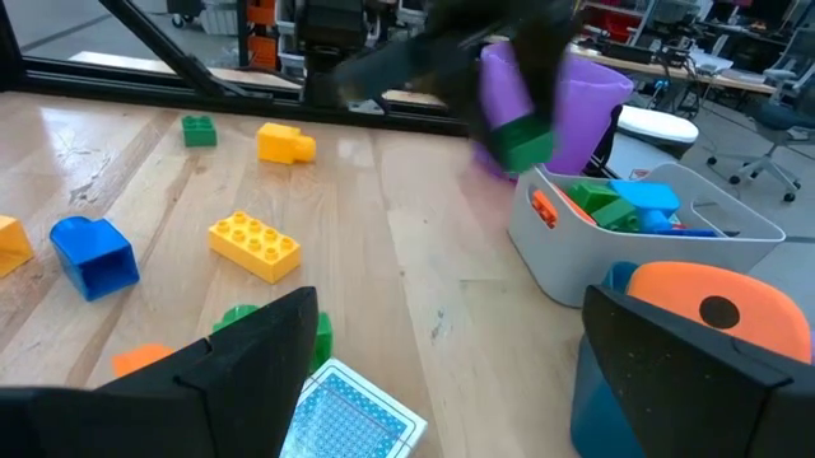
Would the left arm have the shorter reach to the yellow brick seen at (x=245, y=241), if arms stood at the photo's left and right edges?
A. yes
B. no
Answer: A
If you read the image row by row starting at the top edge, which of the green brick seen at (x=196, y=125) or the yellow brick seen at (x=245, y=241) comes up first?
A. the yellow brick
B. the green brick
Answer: B
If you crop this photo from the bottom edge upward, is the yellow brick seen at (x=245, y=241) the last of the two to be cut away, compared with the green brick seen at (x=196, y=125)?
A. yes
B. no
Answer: B
